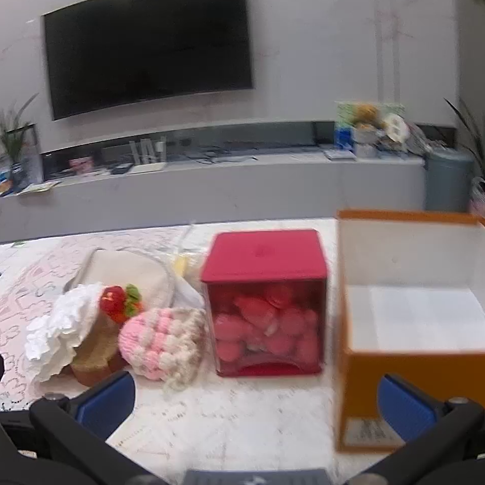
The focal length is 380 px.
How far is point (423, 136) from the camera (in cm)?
191.0
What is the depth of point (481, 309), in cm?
47.5
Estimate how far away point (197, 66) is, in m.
1.755
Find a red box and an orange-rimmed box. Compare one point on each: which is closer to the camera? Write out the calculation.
Red box: at (264, 283), depth: about 36.1 cm
Orange-rimmed box: at (441, 306), depth: about 49.6 cm
Depths: 36.1 < 49.6
Closer to the camera: red box
